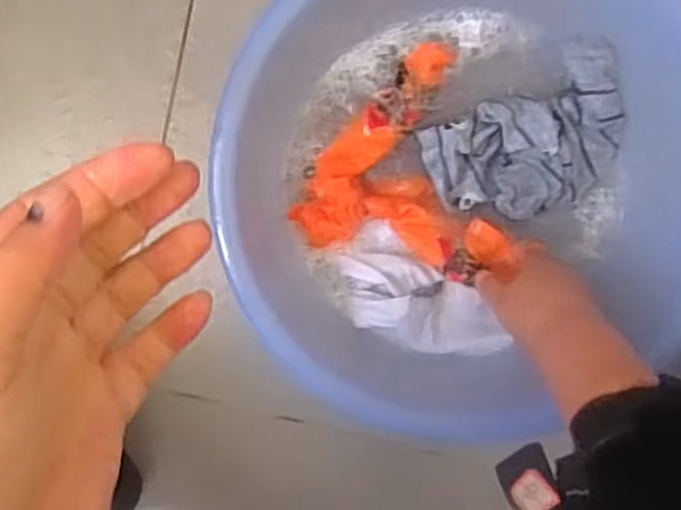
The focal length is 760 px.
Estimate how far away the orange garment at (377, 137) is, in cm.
60.8
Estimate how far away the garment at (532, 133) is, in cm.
59.3
